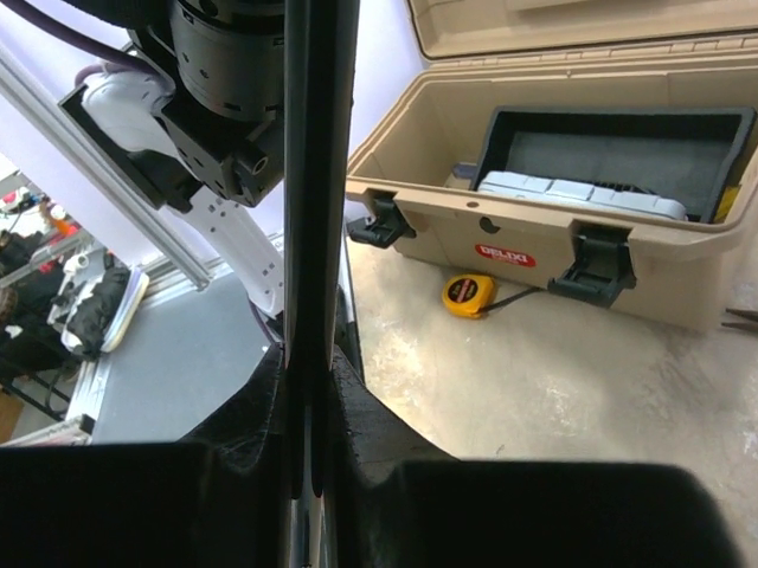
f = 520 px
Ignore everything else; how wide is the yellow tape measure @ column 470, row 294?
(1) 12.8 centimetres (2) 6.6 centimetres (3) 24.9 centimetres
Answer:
2
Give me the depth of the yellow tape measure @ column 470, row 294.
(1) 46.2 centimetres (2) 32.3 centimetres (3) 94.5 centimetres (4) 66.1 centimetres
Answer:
4
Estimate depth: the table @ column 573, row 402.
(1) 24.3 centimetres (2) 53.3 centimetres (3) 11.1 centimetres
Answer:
2
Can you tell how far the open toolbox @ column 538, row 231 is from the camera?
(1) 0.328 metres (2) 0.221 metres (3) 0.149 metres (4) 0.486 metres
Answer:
4
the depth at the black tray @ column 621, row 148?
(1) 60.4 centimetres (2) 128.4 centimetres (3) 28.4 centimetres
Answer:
1
